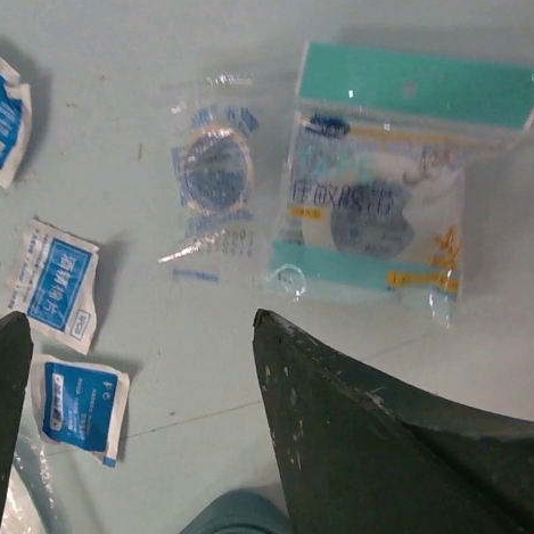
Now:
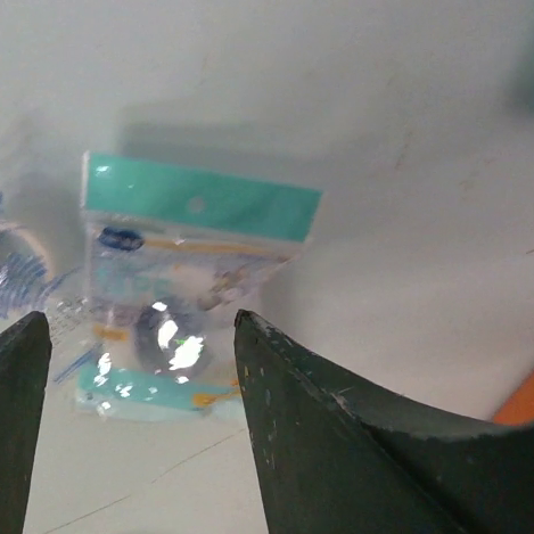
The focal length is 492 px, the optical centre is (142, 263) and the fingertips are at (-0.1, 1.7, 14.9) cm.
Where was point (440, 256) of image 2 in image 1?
out of view
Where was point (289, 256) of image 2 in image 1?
[501, 146]
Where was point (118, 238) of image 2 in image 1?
[325, 126]
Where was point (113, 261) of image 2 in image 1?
[318, 146]
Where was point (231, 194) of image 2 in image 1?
[446, 78]
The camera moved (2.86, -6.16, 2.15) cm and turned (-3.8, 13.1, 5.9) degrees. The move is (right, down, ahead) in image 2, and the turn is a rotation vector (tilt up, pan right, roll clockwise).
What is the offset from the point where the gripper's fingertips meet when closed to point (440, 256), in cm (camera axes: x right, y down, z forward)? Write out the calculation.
Same point in image 1: out of view, so can't triangulate
Estimated depth ≈ 18.6 cm
Right of the camera = (x − centre x) × depth ÷ focal length = (440 − 142) × 18.6 ÷ 492 = 11.3 cm
Down from the camera = (y − centre y) × depth ÷ focal length = (256 − 263) × 18.6 ÷ 492 = -0.3 cm
Offset = (right, down, depth) − fingertips = (11.3, -0.3, 18.6) − (-0.1, 1.7, 14.9) = (11.4, -2.0, 3.7) cm
Between the fingers? no
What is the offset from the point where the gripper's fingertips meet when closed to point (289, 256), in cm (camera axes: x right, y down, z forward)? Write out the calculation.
Same point in image 1: (501, 146)
Lens distortion: small
With the camera's turn undone = (501, 146) rotated by (3.8, -13.1, -5.9) degrees = (343, 100)
Disparity in y = 100 − 256 = -156 px
Pixels from centre = 100 − 263 = -163 px
Depth = (focal length × move down − pixels from centre × move ahead) ÷ disparity = (492 × (-6.16) − (-163) × 2.15) ÷ (-156) = (-3030.72 − (-350.45)) ÷ (-156) = -2680.27 ÷ (-156) = 17.2 cm
Right of the camera = (x − centre x) × depth ÷ focal length = (289 − 142) × 17.2 ÷ 492 = 5.1 cm
Down from the camera = (y − centre y) × depth ÷ focal length = (256 − 263) × 17.2 ÷ 492 = -0.2 cm
Offset = (right, down, depth) − fingertips = (5.1, -0.2, 17.2) − (-0.1, 1.7, 14.9) = (5.2, -1.9, 2.3) cm
Between the fingers? no
